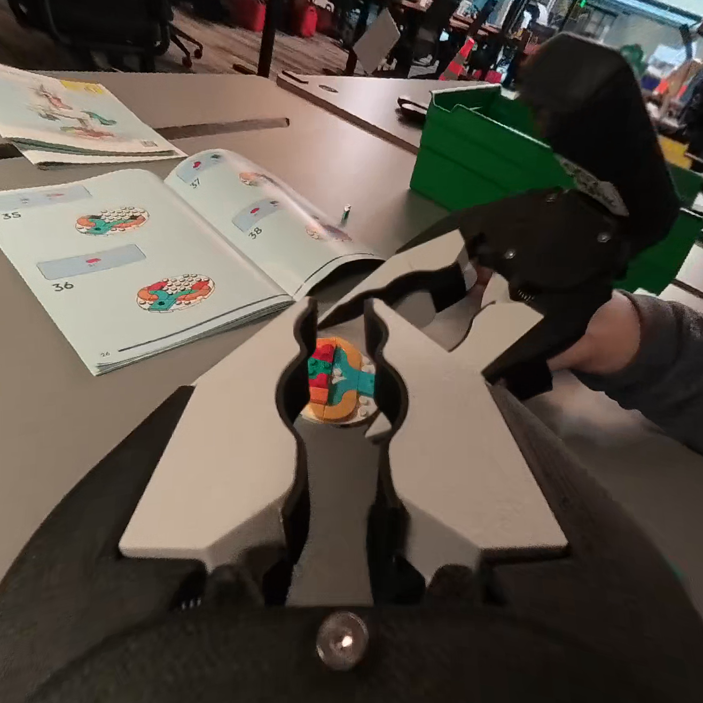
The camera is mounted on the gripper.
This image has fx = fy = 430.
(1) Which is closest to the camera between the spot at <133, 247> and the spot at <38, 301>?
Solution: The spot at <38, 301> is in front.
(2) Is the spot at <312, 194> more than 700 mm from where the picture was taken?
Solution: nope
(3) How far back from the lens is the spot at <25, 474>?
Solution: 161 mm from the camera.
